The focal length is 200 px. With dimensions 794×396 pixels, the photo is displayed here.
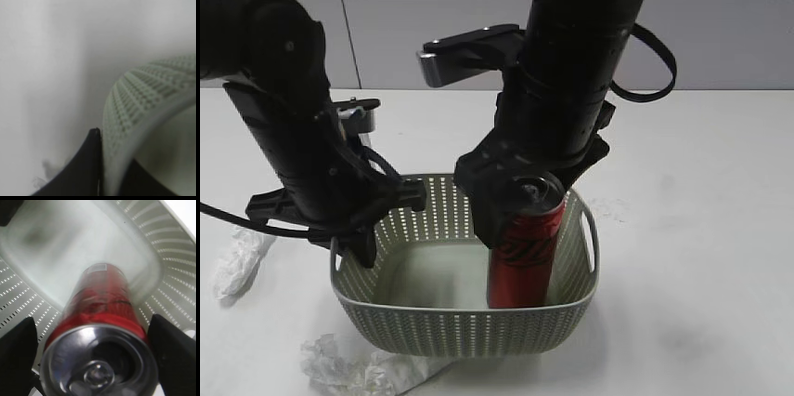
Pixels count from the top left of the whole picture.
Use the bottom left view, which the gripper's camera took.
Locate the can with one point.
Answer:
(102,298)

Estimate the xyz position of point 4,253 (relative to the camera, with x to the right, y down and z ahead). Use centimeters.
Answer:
(-11.0, -5.2, 23.5)

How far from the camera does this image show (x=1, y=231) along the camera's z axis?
224 millimetres

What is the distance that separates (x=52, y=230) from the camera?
0.224 meters

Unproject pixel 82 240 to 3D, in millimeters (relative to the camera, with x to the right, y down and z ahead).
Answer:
(-17, -65, 226)

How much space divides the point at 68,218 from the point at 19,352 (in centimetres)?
16.7

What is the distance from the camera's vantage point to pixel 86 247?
0.752 feet

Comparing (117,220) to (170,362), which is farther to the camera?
(117,220)

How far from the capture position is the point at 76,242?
0.227 m

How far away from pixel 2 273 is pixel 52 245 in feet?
0.213

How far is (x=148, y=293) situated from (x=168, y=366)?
156 millimetres

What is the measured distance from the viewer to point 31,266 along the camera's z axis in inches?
9.46

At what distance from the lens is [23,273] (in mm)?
242

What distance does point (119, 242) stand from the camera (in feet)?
0.746

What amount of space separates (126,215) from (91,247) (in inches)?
2.05

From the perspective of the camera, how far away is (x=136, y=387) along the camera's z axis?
0.091 m

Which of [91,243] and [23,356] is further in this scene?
[91,243]

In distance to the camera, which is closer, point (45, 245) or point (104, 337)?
point (104, 337)
